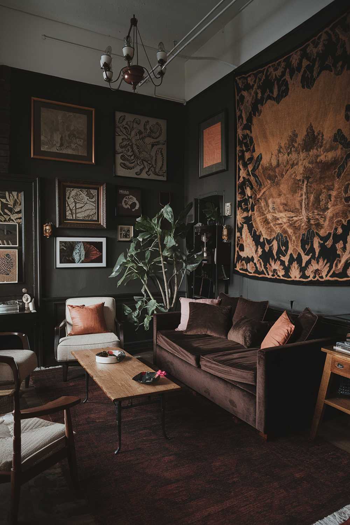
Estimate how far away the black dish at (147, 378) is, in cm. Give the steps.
Opposite edges: (132, 378), (159, 378)
Physical size ≈ 21.6 cm
Size in the image = 159 − 132 = 27 px
Focal length ≈ 380 px
Distance from the camera = focal length × physical size / size in the image = 380 × 21.6 / 27 = 304.0 cm
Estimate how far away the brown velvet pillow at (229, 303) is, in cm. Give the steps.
Opposite edges: (218, 297), (237, 304)
Physical size ≈ 23.1 cm
Size in the image = √((237 − 218)² + (304 − 297)²) = 20 px
Distance from the camera = focal length × physical size / size in the image = 380 × 23.1 / 20 = 438.9 cm
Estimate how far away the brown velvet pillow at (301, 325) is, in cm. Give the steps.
Opposite edges: (309, 308), (290, 343)
Physical size ≈ 33.8 cm
Size in the image = √((309 − 290)² + (343 − 308)²) = 40 px
Distance from the camera = focal length × physical size / size in the image = 380 × 33.8 / 40 = 321.1 cm
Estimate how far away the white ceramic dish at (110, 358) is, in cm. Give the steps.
Opposite edges: (95, 358), (126, 355)
Physical size ≈ 27.7 cm
Size in the image = √((126 − 95)² + (358 − 355)²) = 31 px
Distance from the camera = focal length × physical size / size in the image = 380 × 27.7 / 31 = 339.5 cm
